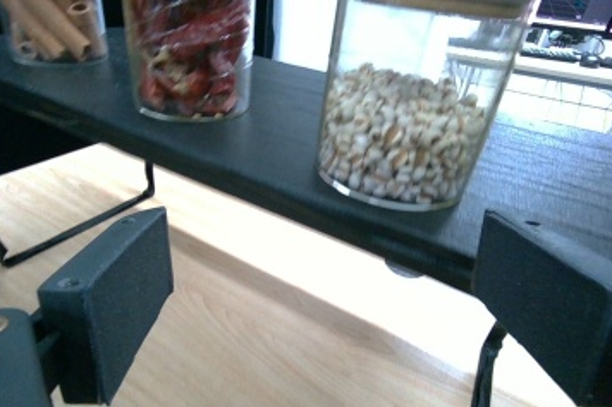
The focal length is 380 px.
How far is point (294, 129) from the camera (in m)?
0.20
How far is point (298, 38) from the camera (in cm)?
173.6
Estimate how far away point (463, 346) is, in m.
0.36
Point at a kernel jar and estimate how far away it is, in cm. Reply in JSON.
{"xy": [420, 62], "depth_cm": 12.1}
